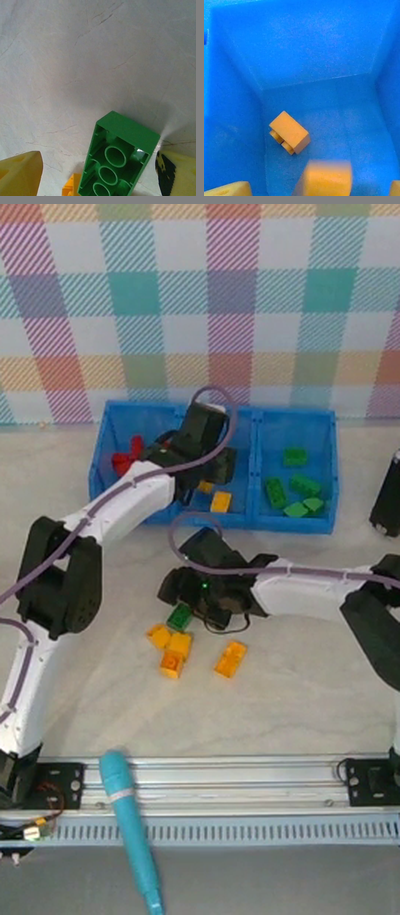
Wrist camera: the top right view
[request] What's the approach-axis offset to the blue bin near (310, 44) from the fingertips?
(1) 12 cm
(2) 6 cm
[reply] 1
[request] how far to strafe and how far to raise or lower to aim at the blue bin near (310, 44)
(1) 1 cm left, 5 cm down
(2) 1 cm left, 5 cm up
[reply] 2
